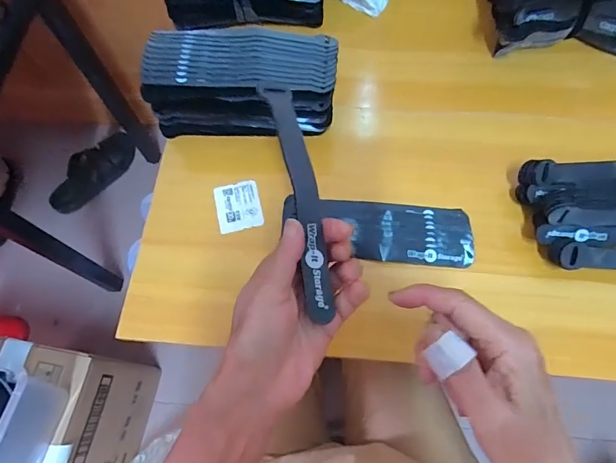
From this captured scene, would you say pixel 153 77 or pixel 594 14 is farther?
pixel 594 14

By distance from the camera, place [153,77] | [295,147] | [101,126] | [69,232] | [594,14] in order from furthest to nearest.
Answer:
[101,126]
[69,232]
[594,14]
[153,77]
[295,147]

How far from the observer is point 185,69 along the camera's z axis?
1.397 feet

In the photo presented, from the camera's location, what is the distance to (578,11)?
19.20 inches

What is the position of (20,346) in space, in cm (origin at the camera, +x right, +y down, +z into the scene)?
(-44.8, 17.9, 63.3)

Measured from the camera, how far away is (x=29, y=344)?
0.642m

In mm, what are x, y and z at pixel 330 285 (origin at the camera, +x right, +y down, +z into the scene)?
(15, 36, 272)

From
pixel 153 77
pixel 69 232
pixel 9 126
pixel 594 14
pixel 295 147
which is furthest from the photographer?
pixel 69 232

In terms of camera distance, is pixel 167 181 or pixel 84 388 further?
pixel 84 388

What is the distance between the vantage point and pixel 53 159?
1038mm

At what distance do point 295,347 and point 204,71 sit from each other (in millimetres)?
315

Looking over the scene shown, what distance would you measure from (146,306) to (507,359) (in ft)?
1.167

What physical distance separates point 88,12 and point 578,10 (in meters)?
0.812

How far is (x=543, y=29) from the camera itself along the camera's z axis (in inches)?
19.56

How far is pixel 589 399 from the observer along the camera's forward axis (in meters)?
0.821

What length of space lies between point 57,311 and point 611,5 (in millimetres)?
1143

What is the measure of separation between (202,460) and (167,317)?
235 mm

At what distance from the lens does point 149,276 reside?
1.446ft

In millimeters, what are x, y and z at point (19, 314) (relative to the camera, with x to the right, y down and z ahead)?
(-681, 196, 960)

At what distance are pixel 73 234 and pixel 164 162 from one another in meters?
0.676

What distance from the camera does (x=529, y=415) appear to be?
0.680 feet

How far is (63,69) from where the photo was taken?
99.5 centimetres

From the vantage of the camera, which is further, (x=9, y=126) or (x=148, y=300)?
(x=9, y=126)
